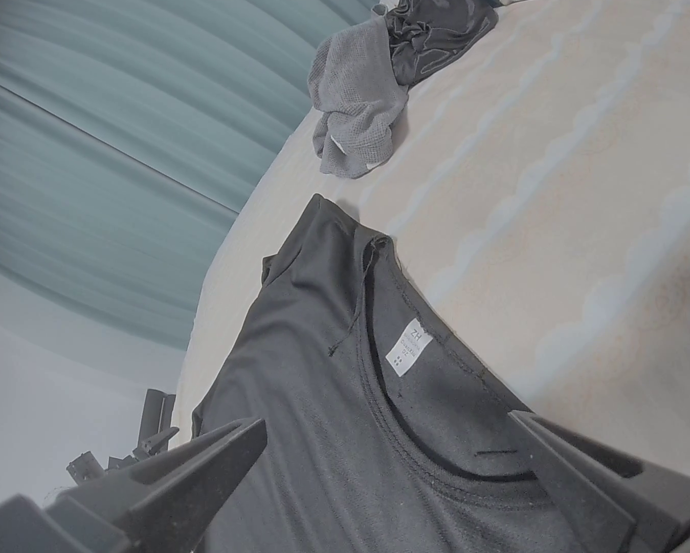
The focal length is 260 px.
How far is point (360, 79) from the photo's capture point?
27.2 cm

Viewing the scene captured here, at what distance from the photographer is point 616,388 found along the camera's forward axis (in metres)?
0.065

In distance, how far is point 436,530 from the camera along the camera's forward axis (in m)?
0.092

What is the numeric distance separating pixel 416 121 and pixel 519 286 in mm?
233

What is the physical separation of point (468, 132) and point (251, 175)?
1.430 meters

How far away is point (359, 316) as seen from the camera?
0.636 ft

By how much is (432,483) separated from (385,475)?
0.099ft

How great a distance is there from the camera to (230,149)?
128.5cm

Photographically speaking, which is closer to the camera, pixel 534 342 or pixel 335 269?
pixel 534 342

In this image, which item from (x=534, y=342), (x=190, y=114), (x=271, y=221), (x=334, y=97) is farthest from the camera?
(x=190, y=114)

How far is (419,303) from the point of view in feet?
0.527

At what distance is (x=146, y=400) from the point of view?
1.826 meters

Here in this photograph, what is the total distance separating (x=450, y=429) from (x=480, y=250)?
10.1 cm

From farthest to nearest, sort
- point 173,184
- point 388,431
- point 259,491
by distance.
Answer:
1. point 173,184
2. point 259,491
3. point 388,431

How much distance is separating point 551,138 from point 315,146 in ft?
1.217

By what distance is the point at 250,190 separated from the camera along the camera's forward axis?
144.9cm

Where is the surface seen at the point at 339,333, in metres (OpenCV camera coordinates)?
(-0.005, 0.045, 0.210)

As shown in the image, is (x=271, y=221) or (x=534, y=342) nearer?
(x=534, y=342)

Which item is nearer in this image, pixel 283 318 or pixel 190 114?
pixel 283 318

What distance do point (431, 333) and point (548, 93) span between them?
19.5cm

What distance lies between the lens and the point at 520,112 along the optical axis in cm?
15.3

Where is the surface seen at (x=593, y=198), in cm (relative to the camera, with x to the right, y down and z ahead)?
(12.3, -4.1, 9.6)

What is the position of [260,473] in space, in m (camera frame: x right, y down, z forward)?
(-0.093, 0.201, 0.231)
